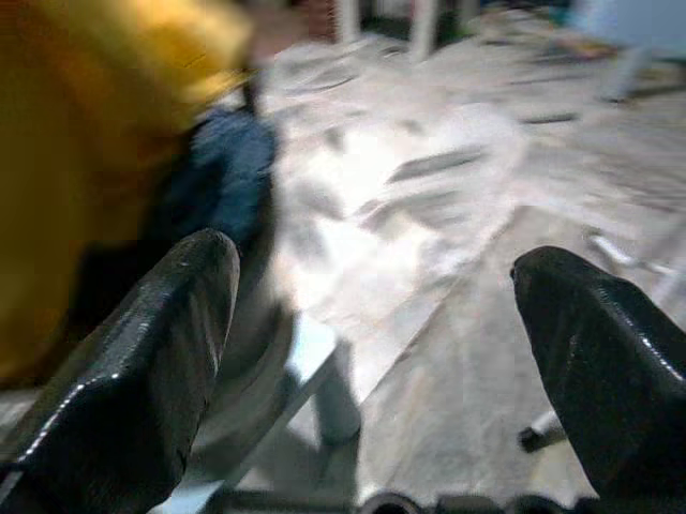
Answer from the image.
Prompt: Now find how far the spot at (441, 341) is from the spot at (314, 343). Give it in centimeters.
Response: Close to 35.8 centimeters.

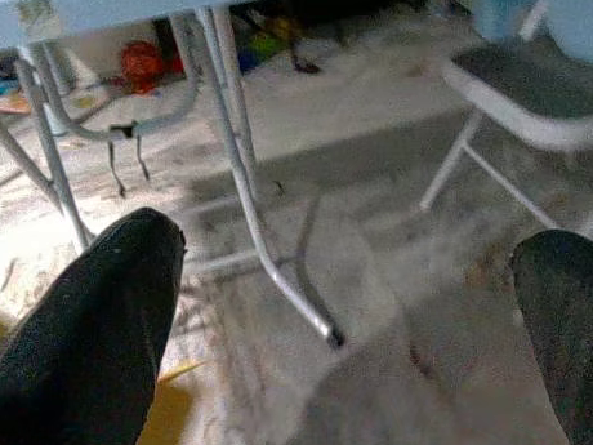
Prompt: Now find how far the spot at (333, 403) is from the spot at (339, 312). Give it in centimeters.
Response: Close to 18.9 centimeters.

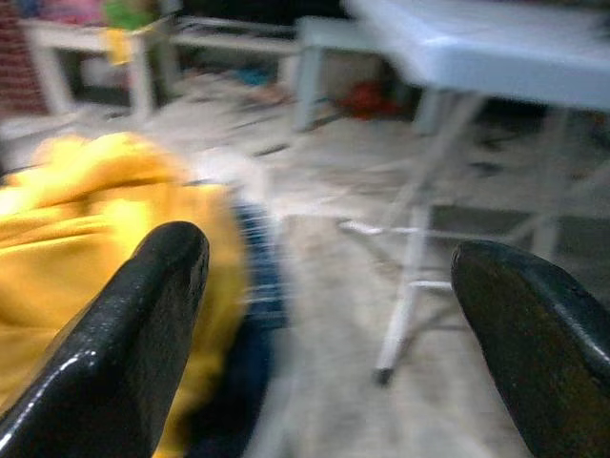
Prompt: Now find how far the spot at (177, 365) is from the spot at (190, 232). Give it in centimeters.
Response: Close to 3.0 centimeters.

